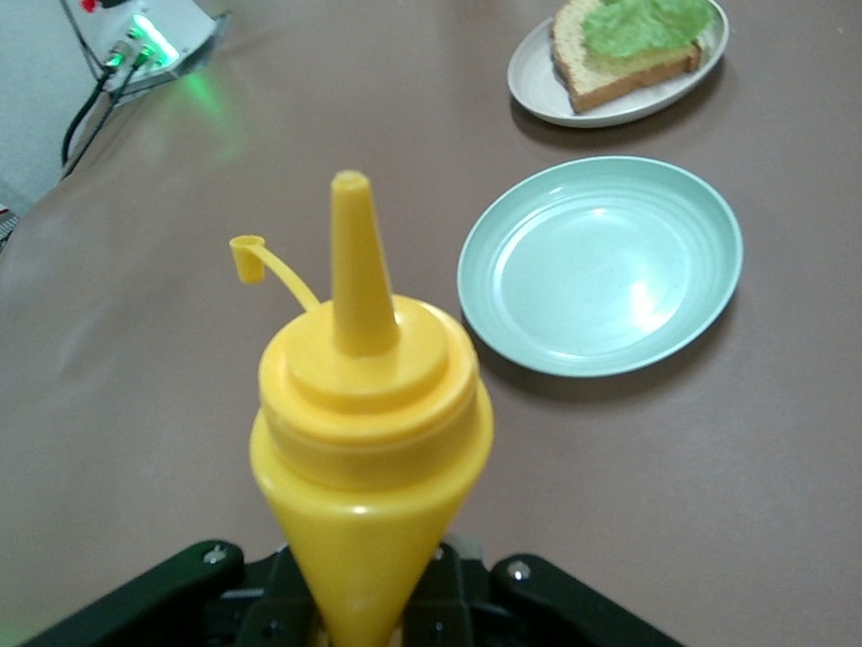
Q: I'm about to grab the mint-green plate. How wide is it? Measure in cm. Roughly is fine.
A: Approx. 20 centimeters.
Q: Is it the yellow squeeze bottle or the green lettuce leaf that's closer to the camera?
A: The yellow squeeze bottle.
